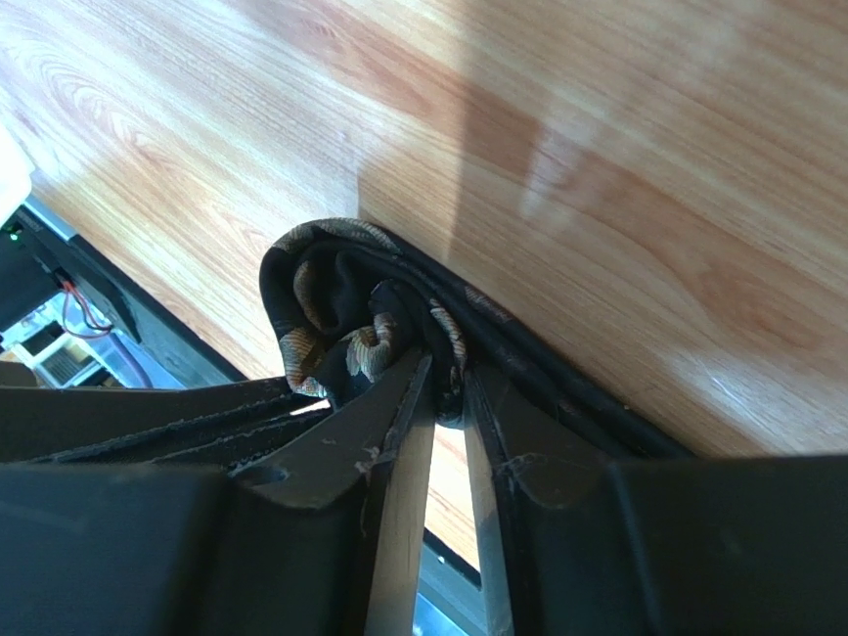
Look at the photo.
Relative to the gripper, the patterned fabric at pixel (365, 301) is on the left.
